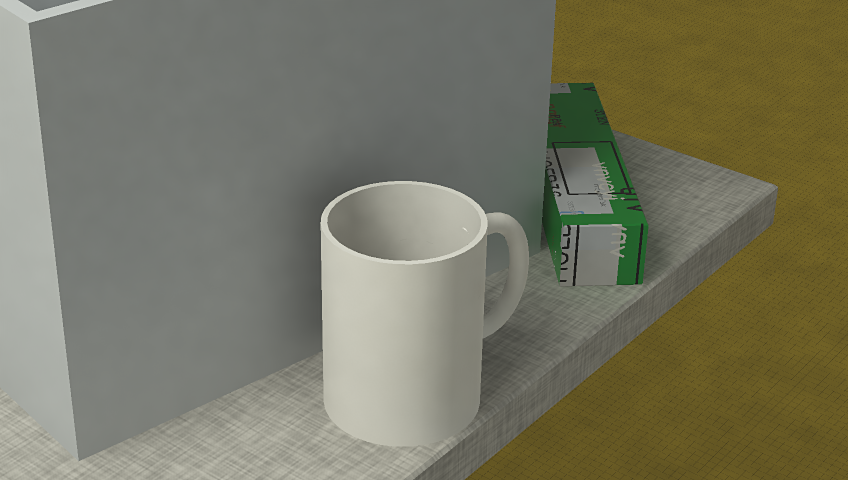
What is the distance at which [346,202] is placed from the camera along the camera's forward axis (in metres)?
0.771

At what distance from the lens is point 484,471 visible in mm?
1837

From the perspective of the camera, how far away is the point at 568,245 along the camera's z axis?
0.880m

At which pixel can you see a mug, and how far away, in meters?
(409,309), 0.729 meters

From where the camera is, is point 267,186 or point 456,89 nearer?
point 267,186

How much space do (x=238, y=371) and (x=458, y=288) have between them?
134 mm

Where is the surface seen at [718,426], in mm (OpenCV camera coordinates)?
(349, 221, 1917)

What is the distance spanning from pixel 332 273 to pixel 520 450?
3.819 feet

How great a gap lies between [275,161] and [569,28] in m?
2.230

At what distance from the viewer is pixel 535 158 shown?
0.888 metres

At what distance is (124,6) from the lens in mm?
670

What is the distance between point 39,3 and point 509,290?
0.457 metres

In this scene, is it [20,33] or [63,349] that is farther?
[63,349]

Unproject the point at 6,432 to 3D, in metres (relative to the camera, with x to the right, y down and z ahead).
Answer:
(-0.199, 0.092, 0.772)

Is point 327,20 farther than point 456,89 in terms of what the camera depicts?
No

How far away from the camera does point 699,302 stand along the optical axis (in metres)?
2.151

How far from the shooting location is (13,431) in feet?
2.537

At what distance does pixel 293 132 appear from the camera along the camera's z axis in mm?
761
